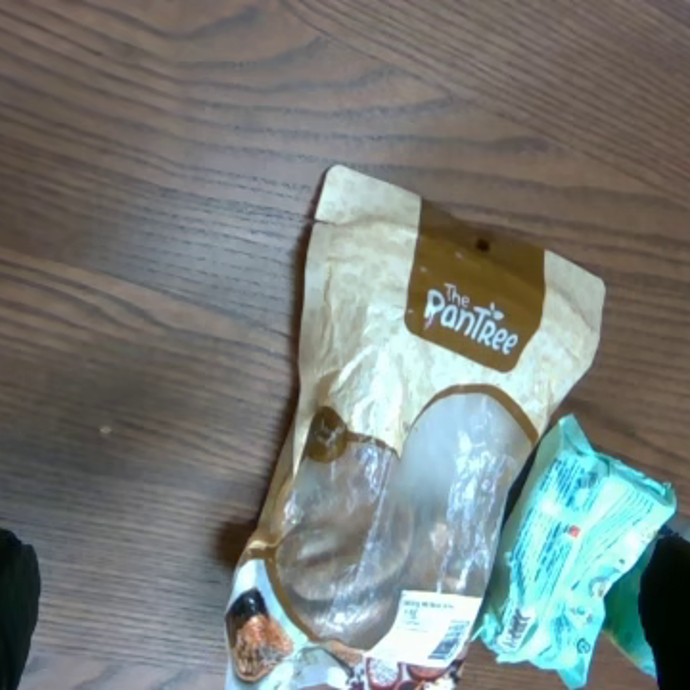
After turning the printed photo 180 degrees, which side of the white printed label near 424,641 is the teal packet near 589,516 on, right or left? left
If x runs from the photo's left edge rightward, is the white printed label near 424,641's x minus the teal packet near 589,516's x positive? no
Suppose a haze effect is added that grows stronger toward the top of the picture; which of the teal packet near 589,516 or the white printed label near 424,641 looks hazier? the teal packet
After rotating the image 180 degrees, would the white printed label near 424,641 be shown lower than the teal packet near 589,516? no
